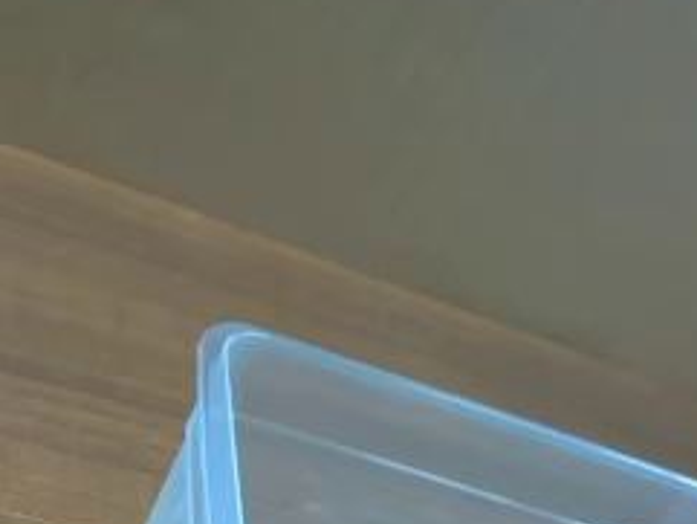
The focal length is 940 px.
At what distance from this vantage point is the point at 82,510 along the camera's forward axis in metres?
0.344

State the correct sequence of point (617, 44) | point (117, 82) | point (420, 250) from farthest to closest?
point (420, 250), point (617, 44), point (117, 82)

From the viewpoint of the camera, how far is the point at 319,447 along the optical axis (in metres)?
0.328

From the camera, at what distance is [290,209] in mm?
638

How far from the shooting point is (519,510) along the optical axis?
1.180 feet

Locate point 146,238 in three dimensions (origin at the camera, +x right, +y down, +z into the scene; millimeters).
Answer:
(-124, -14, 563)

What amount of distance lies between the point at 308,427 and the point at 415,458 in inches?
1.70

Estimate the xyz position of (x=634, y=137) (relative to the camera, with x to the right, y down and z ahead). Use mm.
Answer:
(182, -80, 656)

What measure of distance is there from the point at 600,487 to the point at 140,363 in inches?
8.40

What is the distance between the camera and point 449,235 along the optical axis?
0.670m

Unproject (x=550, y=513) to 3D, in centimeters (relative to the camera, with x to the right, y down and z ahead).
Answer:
(7.3, 9.4, 36.3)

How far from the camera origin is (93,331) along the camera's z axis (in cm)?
44.9

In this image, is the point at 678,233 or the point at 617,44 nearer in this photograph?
the point at 617,44

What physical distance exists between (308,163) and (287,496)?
319 mm

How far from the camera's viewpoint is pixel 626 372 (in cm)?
75.5

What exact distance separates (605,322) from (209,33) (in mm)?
365

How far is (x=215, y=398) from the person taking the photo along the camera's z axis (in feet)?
0.888

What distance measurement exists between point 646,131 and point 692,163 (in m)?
0.043

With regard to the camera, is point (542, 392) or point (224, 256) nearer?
point (224, 256)

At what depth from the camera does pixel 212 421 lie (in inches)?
10.31

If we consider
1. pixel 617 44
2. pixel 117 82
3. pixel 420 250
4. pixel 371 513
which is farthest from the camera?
pixel 420 250

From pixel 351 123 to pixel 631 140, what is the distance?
0.612 feet

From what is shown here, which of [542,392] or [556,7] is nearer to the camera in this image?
[556,7]
